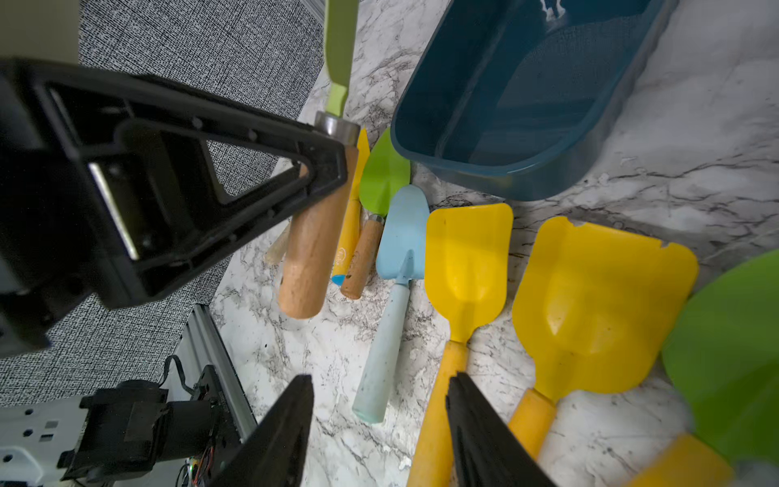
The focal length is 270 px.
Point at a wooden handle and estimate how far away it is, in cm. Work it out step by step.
Pixel: (363, 259)
Edge pixels: (349, 298), (377, 220)
Size in the image = sqrt((377 - 349)^2 + (298 - 220)^2) = 83 px
True size ≈ 8.3 cm
Depth = focal length * true size / size in the image = 270 * 8.3 / 83 = 27.0 cm
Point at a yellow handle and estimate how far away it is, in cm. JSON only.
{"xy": [434, 455], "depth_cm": 17.4}
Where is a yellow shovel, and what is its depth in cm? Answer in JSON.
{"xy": [604, 289], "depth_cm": 15.5}
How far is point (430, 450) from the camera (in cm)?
17.5
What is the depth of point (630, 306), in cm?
14.5
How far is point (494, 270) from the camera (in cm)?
20.1
